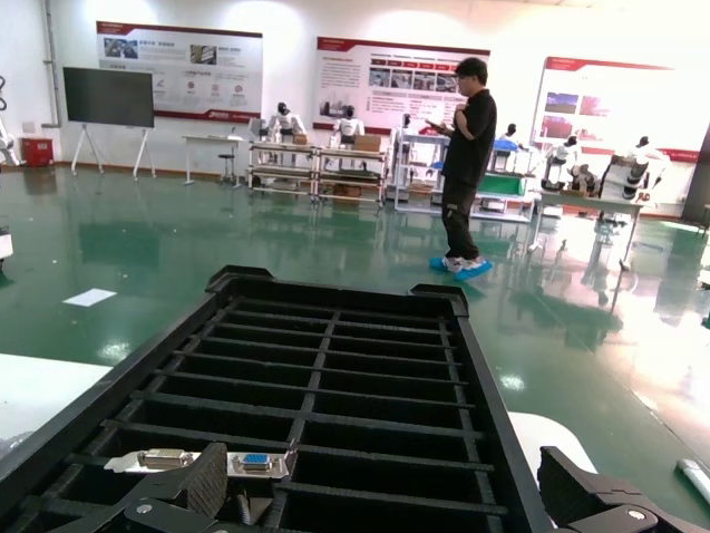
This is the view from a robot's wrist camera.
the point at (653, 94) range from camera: 19ft.
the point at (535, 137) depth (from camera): 20ft.
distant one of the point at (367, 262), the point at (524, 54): The point at (524, 54).
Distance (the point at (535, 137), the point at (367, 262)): 13ft.
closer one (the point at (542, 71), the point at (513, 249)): The point at (513, 249).
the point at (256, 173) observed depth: 20ft.
